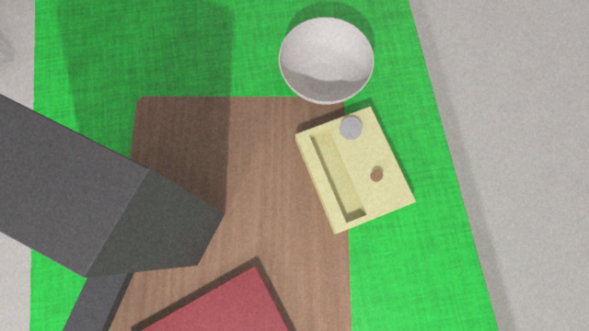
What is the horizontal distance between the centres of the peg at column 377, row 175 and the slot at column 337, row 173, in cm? 5
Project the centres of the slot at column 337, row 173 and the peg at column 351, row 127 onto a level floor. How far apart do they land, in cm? 6
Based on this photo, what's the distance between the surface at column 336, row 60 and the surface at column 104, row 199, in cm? 35
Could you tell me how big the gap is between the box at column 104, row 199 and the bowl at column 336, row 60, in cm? 16
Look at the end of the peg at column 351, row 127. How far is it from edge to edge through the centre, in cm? 3
